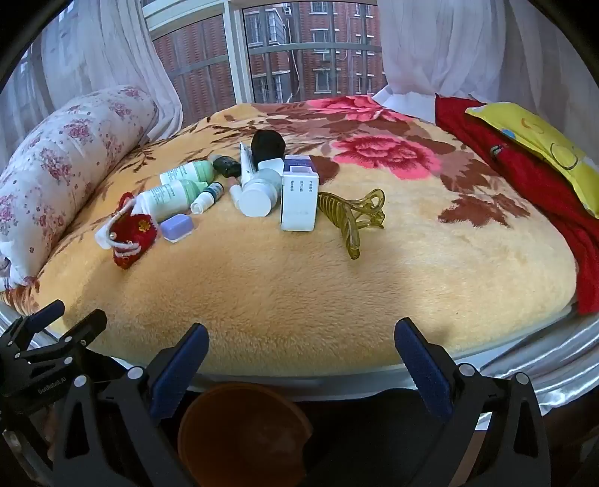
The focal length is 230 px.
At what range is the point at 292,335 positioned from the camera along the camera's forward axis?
144 millimetres

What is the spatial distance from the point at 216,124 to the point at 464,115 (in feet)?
2.195

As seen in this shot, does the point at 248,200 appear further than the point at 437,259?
Yes

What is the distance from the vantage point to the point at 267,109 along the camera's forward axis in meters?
0.572

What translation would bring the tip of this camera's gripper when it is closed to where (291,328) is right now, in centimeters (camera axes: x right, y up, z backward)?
(-0.8, -0.8, -1.6)

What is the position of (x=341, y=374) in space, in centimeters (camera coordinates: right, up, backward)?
(2.7, -7.8, -14.2)

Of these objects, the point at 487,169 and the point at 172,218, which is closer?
the point at 172,218

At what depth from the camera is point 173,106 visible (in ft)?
1.767

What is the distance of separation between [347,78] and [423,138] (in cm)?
41.7

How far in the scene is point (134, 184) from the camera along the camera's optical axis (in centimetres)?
36.2

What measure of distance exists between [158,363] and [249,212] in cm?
19.5

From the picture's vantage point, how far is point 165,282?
172 millimetres

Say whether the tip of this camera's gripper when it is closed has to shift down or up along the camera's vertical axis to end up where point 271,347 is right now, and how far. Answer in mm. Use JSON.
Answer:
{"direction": "down", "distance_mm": 21}

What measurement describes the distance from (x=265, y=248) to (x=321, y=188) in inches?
5.75

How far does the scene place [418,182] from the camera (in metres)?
0.299

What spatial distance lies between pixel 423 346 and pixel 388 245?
0.119 metres

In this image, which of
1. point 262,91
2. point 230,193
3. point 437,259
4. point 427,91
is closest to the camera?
point 437,259

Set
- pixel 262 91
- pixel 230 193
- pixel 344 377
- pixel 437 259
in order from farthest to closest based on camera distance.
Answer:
pixel 262 91 > pixel 230 193 > pixel 437 259 > pixel 344 377

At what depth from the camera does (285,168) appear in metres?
0.205

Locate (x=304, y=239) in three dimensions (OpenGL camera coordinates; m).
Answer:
(0.002, 0.017, -0.199)

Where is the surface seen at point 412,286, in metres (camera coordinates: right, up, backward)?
(0.080, -0.020, -0.154)

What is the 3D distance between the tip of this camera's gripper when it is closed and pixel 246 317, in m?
0.046

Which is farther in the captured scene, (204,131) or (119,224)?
(204,131)

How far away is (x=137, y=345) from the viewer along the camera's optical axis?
0.156m

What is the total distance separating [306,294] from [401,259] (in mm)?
81

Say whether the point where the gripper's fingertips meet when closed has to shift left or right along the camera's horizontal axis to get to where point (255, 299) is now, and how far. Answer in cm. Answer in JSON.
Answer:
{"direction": "left", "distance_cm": 3.4}

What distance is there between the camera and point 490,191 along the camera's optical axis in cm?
27.8
